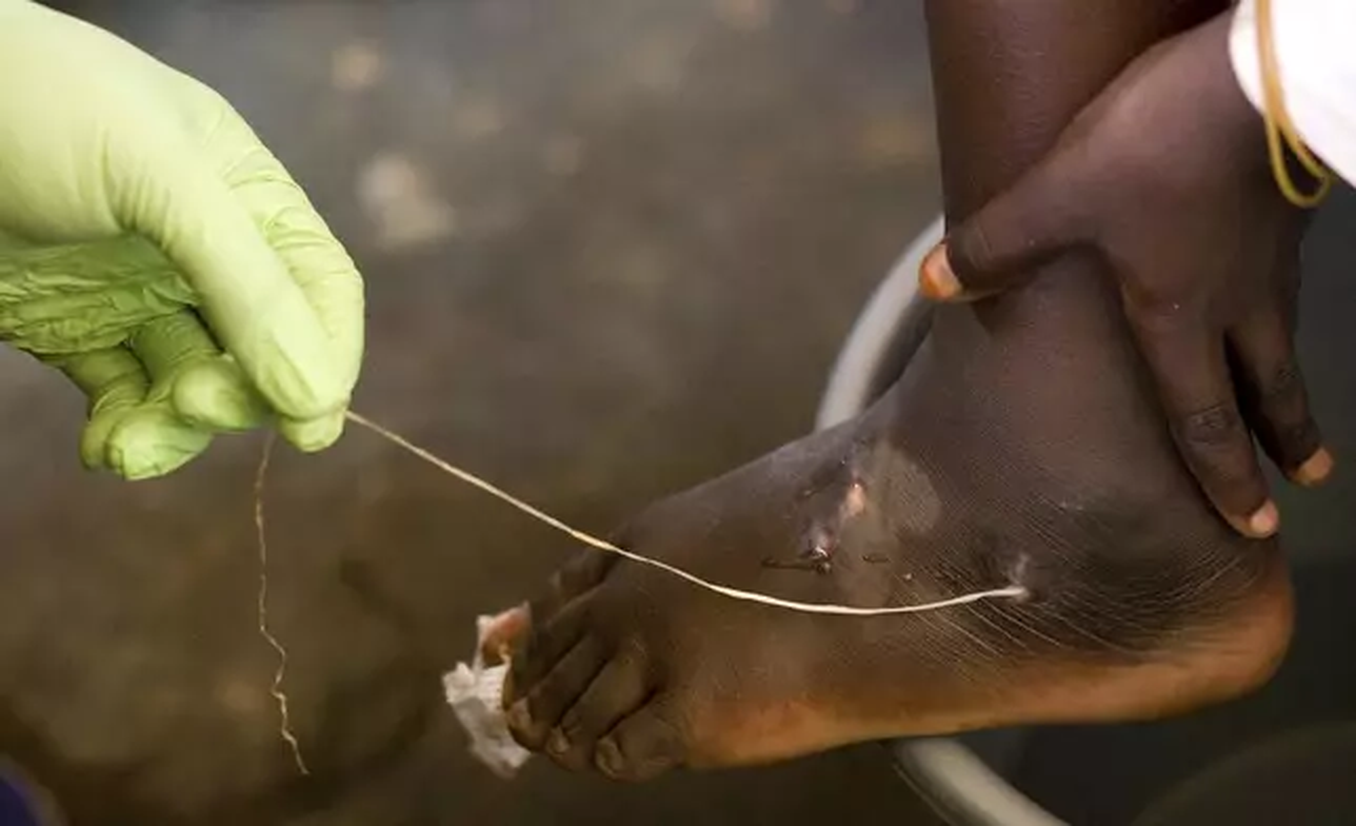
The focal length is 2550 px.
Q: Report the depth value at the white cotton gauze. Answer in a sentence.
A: The scene depth at the white cotton gauze is 586 mm.
